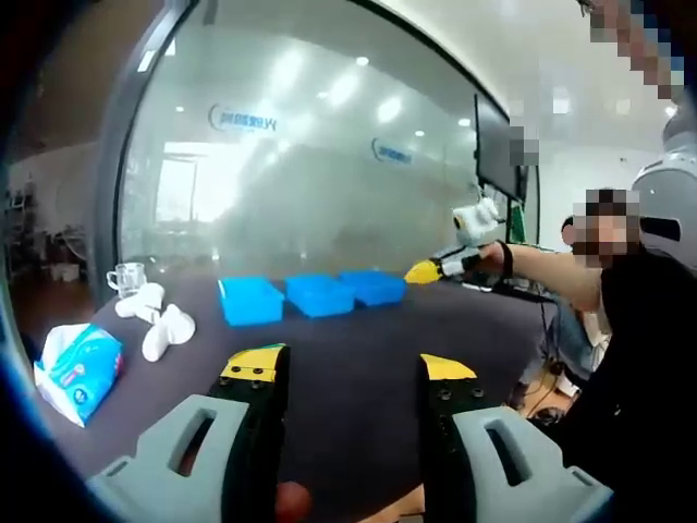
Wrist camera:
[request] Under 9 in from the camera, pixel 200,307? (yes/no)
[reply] no
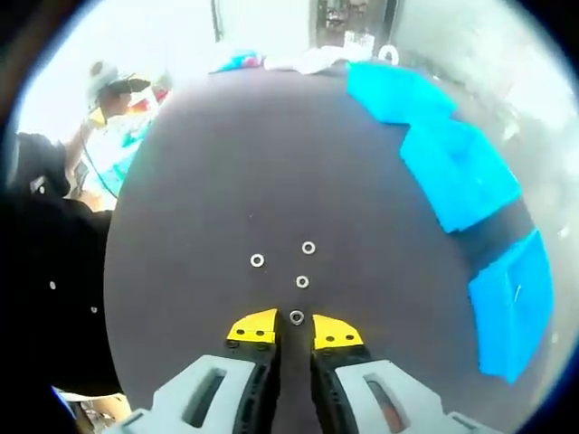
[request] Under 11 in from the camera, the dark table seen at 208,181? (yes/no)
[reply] yes
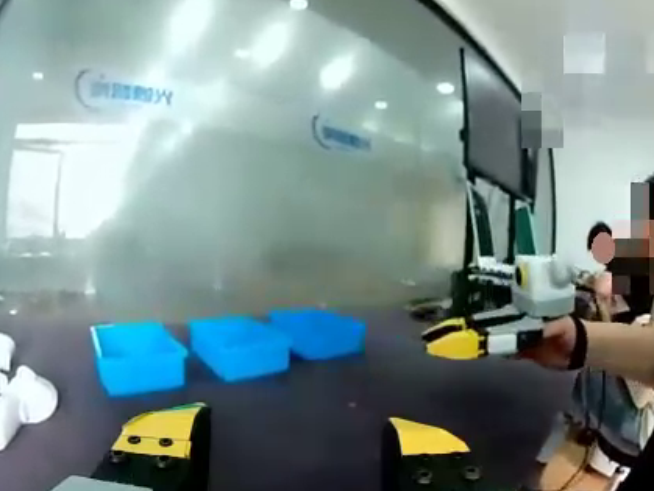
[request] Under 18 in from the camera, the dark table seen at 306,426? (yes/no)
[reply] yes
